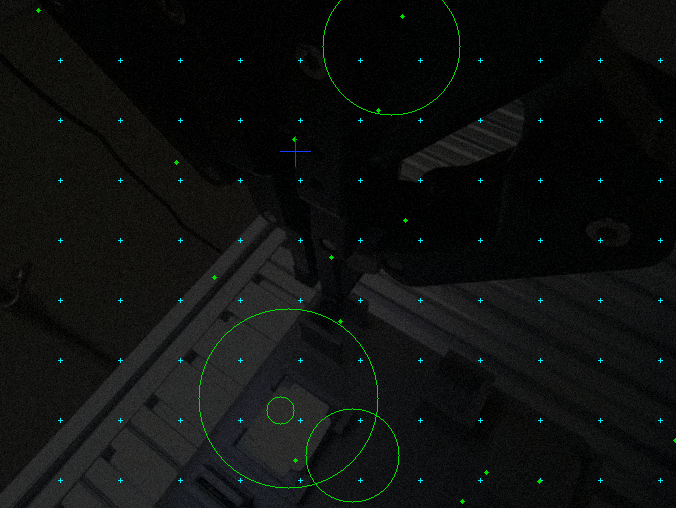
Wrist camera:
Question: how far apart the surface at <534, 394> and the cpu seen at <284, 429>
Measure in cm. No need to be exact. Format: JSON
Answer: {"estimate_cm": 18}

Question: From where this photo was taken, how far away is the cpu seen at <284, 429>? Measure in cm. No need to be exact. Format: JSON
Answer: {"estimate_cm": 27}

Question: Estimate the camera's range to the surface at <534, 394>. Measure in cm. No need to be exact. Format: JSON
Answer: {"estimate_cm": 30}

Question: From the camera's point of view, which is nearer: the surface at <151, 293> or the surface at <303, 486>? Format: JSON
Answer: {"estimate": "surface at <303, 486>"}

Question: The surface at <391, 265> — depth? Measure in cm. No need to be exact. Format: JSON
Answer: {"estimate_cm": 11}

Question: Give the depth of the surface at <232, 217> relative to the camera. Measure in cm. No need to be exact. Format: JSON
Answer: {"estimate_cm": 142}

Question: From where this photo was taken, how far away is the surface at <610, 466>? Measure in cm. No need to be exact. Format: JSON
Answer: {"estimate_cm": 28}

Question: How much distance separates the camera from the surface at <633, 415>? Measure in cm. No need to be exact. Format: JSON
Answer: {"estimate_cm": 29}

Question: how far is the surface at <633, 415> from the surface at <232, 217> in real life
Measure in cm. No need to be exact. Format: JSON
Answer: {"estimate_cm": 128}

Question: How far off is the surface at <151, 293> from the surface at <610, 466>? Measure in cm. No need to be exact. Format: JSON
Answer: {"estimate_cm": 123}

